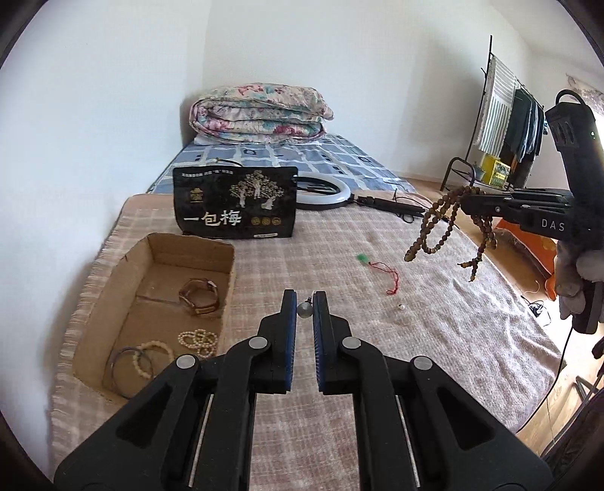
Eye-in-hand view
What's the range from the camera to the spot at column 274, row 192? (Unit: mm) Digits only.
430
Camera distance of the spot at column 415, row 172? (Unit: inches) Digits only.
80.5
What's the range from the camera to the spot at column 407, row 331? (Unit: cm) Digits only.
31.9
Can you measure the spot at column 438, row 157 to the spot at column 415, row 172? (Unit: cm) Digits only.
32.2
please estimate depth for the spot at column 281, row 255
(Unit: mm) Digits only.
435
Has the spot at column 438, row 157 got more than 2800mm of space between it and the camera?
no
